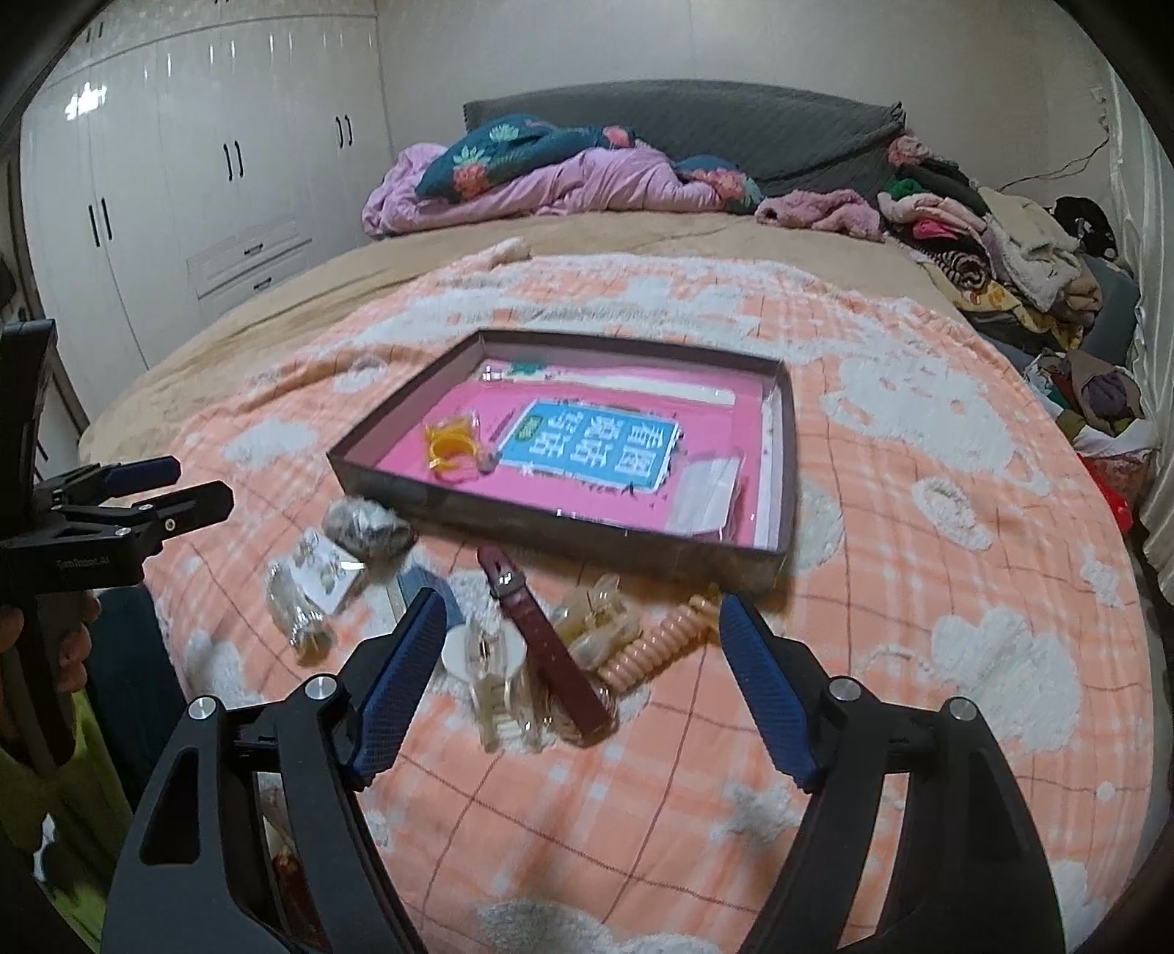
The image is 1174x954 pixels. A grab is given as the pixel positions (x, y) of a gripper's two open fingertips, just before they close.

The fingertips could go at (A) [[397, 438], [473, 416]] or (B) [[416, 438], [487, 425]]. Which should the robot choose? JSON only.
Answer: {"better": "B", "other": "slips"}

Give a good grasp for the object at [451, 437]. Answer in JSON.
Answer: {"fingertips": [[400, 451], [503, 425]]}

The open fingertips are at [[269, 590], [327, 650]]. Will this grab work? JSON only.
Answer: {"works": true}

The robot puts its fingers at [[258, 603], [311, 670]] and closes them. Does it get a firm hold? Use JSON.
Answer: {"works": false, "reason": "slips"}

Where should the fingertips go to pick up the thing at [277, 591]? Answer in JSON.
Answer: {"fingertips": [[301, 562], [316, 666]]}

